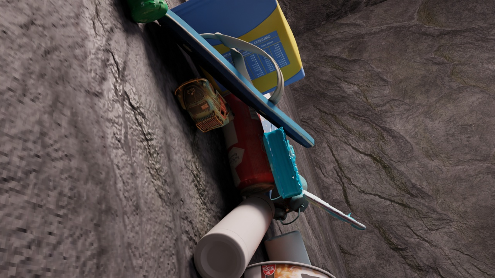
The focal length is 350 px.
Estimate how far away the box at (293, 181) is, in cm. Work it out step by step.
Edge pixels: (275, 129), (359, 229)
True size ≈ 20.6 cm
Apparent size = √((359 − 275)² + (229 − 129)²) = 131 px
Depth = focal length × true size ÷ apparent size = 350 × 20.6 ÷ 131 = 55.0 cm
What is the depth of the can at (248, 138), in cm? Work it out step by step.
Edge pixels: (229, 92), (250, 195)
True size ≈ 17.0 cm
Apparent size = √((250 − 229)² + (195 − 92)²) = 105 px
Depth = focal length × true size ÷ apparent size = 350 × 17.0 ÷ 105 = 56.7 cm
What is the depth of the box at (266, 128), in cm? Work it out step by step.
Edge pixels: (262, 116), (271, 197)
True size ≈ 15.9 cm
Apparent size = √((271 − 262)² + (197 − 116)²) = 81 px
Depth = focal length × true size ÷ apparent size = 350 × 15.9 ÷ 81 = 68.7 cm
